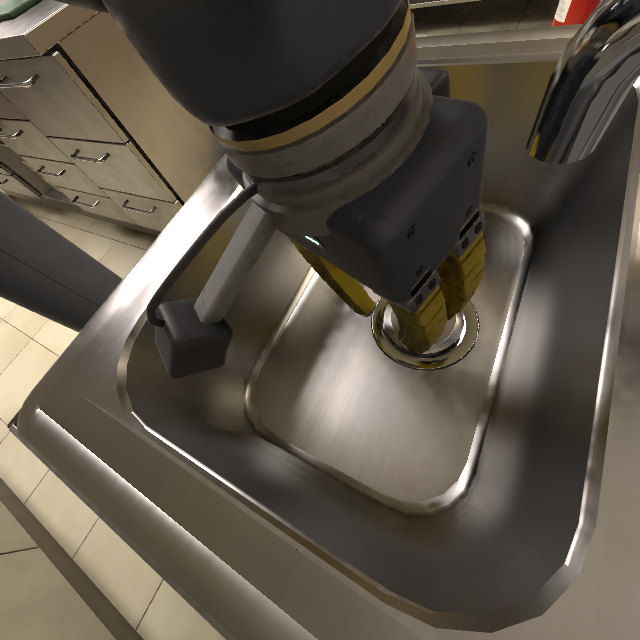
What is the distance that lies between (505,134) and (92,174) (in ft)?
4.884

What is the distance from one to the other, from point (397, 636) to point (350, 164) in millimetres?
142

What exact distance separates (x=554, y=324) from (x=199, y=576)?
210mm

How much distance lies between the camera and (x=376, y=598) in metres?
0.098

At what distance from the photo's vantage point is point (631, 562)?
8.8cm

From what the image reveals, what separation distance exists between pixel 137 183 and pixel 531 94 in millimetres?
1240

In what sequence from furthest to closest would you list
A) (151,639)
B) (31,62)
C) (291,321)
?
(151,639) > (31,62) > (291,321)

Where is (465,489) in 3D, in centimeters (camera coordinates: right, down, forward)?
(9.8, 11.5, 20.2)

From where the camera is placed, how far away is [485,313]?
10.15 inches

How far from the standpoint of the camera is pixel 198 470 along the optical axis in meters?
0.132

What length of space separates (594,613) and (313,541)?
85 mm

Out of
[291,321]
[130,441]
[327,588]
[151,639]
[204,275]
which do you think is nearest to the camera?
[327,588]

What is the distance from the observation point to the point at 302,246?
16.6cm

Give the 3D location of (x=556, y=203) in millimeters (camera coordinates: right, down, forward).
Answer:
(196, -97, 248)

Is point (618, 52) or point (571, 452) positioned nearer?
point (618, 52)

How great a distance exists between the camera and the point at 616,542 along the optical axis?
0.091 metres

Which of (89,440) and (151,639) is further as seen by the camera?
(151,639)

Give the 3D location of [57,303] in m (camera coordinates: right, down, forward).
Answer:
(-0.493, -0.031, 0.563)

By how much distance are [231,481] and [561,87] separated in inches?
7.21

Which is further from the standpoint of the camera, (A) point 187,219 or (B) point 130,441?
(A) point 187,219

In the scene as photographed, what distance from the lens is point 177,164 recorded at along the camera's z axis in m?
1.063

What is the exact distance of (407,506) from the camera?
0.207 m

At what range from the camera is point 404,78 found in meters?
0.075
